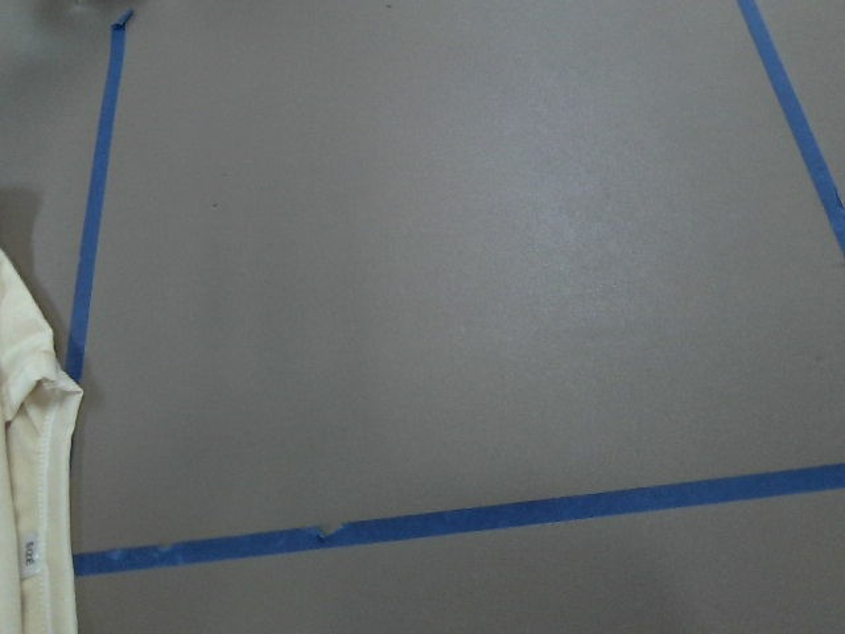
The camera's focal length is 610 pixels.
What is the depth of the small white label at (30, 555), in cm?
27.6
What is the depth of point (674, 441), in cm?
27.1
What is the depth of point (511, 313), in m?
0.304
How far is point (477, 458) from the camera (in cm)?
27.8
